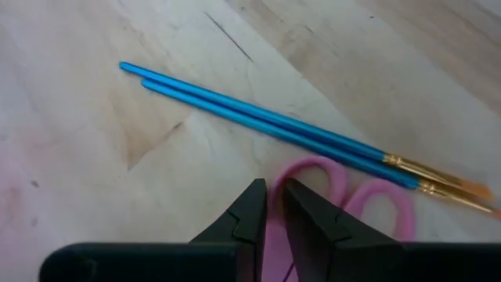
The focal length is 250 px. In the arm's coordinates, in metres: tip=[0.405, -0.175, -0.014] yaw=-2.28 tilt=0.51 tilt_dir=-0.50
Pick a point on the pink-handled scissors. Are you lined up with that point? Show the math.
Pink-handled scissors: at (279, 270)
Spot straight below the gripper: (276, 187)
Gap right in the picture ~ 0.000 m
Gap up in the picture ~ -0.034 m
Picture right, in the arm's axes = (cos(yaw), sin(yaw)) = (cos(-2.28), sin(-2.28)) = (-0.651, -0.759)
Picture up, in the arm's axes = (-sin(yaw), cos(yaw)) = (0.759, -0.651)
Move = gap right * picture right + gap up * picture up = 0.000 * (-0.651, -0.759) + (-0.034) * (0.759, -0.651) = (-0.026, 0.022) m
Goal = tip + move = (0.405, -0.175) + (-0.026, 0.022) = (0.379, -0.153) m
Length of the move = sqrt((-0.026)**2 + 0.022**2) = 0.034 m
Lined up (within 0.02 m)? 0.034 >= 0.02, so no
